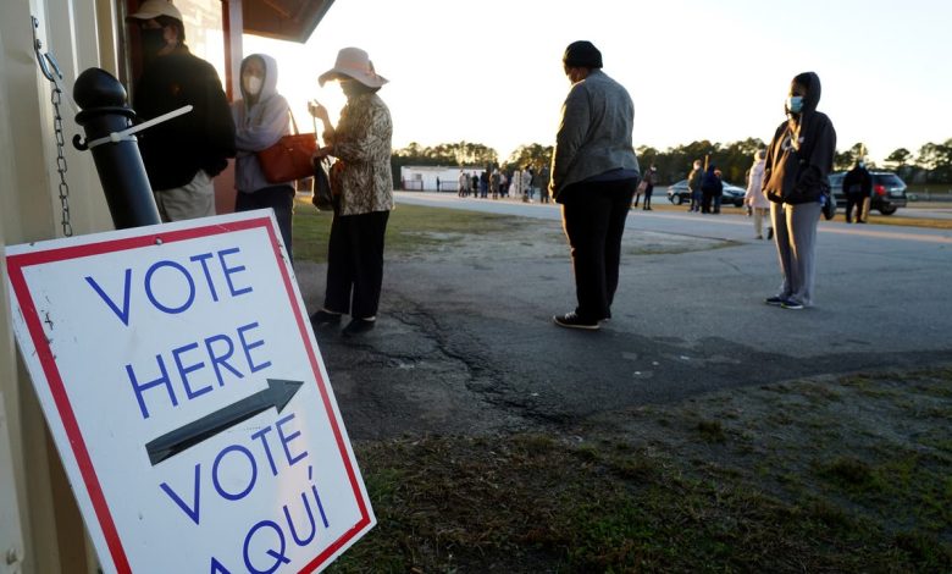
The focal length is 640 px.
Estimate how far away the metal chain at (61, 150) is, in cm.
124.0
